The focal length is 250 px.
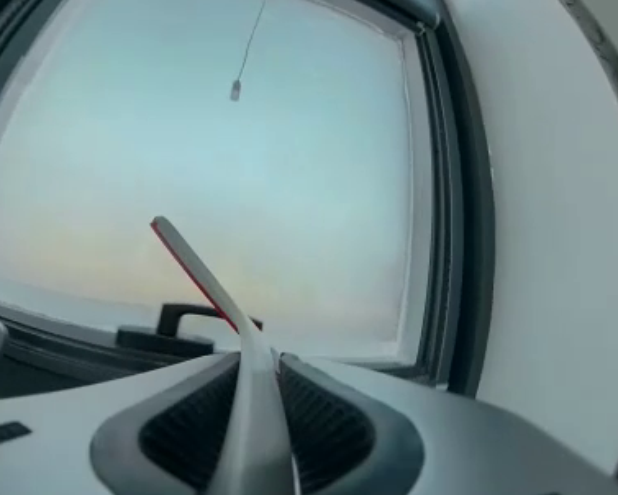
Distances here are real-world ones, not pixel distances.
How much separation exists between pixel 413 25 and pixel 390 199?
436 mm

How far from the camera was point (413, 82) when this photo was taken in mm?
488

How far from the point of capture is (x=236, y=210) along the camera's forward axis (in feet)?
1.10

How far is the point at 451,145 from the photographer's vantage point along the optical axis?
1.351 feet

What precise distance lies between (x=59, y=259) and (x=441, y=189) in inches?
23.57

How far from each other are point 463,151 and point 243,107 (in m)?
0.39

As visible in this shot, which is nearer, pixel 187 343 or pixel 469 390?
pixel 187 343

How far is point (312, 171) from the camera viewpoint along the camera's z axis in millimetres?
388

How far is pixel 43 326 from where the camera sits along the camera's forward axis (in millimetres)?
186

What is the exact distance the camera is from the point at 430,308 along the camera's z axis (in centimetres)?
39.6

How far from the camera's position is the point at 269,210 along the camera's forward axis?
1.162 feet

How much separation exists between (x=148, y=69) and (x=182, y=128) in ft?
0.43

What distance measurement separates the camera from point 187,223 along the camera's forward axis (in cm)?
30.4

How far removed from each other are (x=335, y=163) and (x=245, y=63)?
0.777 ft

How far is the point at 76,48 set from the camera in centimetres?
23.0

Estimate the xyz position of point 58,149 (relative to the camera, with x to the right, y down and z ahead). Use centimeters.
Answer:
(-34.9, -13.9, 22.6)

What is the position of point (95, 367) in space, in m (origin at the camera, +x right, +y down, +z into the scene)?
(-0.218, 0.133, 0.189)

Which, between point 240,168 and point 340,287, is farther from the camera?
point 340,287

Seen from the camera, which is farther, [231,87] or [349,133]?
[349,133]

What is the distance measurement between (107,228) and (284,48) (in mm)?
441

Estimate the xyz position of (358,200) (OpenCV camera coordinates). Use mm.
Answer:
(84, -78, 420)
